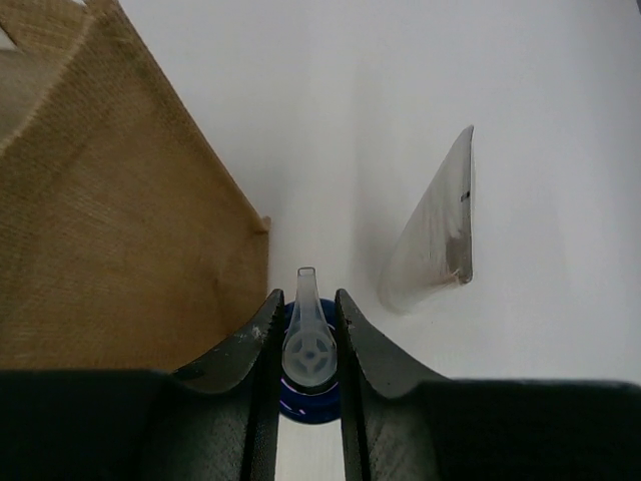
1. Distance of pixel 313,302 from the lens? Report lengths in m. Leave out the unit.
0.136
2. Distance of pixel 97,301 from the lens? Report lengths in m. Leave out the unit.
0.173
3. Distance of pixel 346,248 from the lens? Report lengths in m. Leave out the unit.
0.367
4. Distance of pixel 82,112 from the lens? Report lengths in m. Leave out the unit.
0.139
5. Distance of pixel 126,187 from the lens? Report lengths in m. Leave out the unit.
0.174
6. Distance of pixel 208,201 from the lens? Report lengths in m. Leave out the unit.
0.245
